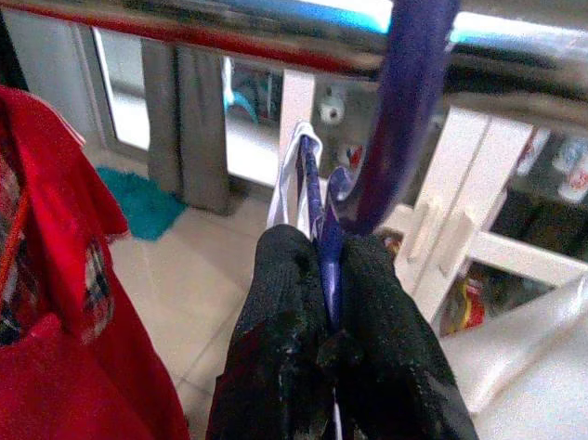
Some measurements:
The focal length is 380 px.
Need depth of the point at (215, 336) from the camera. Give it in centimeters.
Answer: about 105 cm
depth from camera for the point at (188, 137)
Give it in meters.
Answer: about 1.22 m
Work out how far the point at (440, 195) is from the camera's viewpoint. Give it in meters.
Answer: about 0.68 m
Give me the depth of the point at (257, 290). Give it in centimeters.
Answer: about 7 cm
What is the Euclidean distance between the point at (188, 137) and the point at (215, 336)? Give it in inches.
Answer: about 25 in
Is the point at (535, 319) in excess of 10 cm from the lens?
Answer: yes
